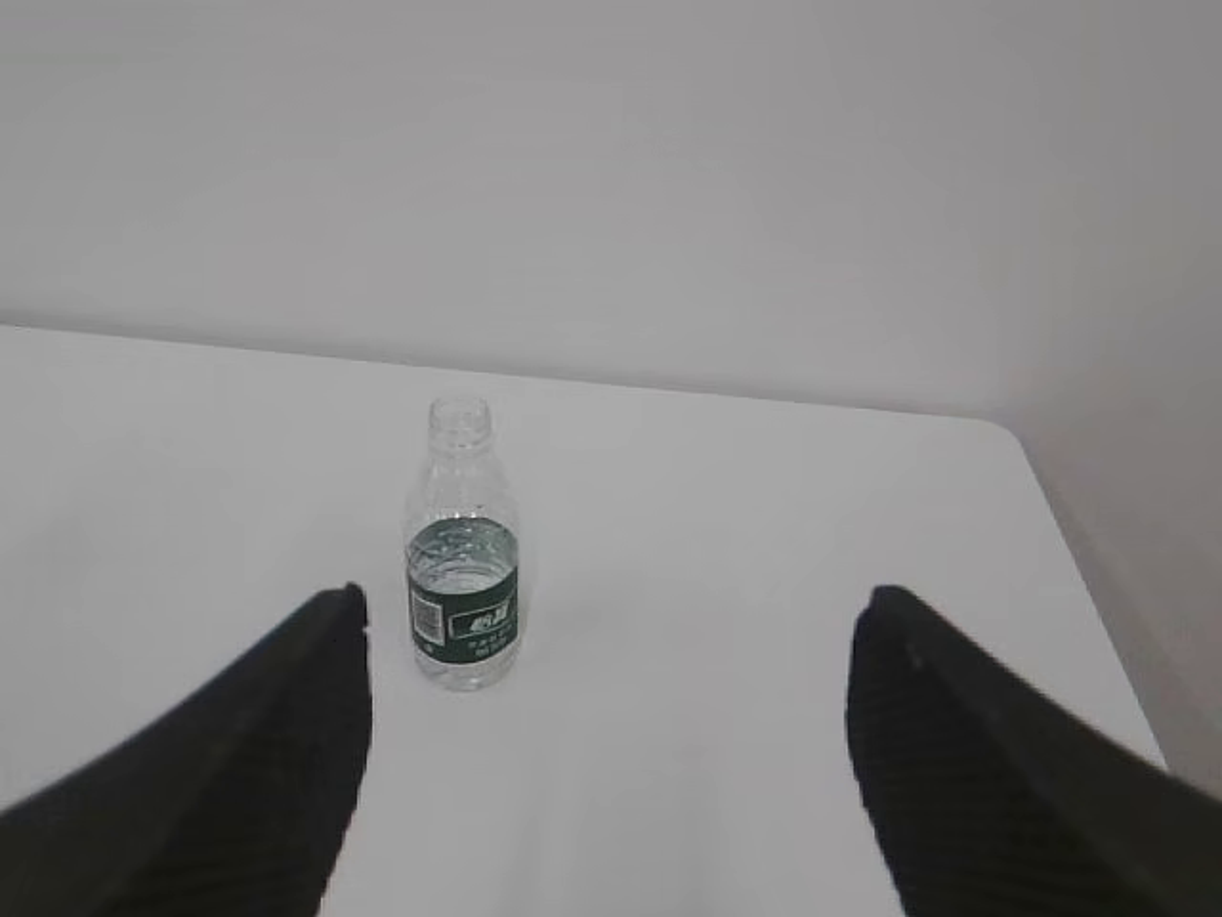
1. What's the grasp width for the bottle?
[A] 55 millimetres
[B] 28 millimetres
[A] 55 millimetres
